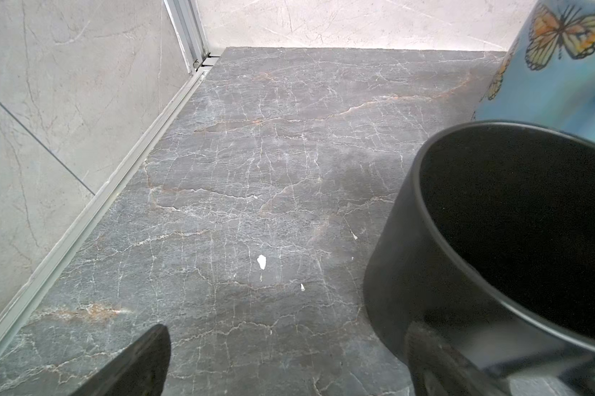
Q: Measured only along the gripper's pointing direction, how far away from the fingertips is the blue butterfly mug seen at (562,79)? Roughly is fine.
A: Around 0.09 m.
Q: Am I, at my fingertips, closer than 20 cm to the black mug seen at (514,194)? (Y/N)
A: Y.
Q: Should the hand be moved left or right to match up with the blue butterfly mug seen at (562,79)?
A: Right.
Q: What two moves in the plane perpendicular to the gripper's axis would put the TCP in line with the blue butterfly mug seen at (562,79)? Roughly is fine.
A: Right 0.15 m / up 0.09 m.
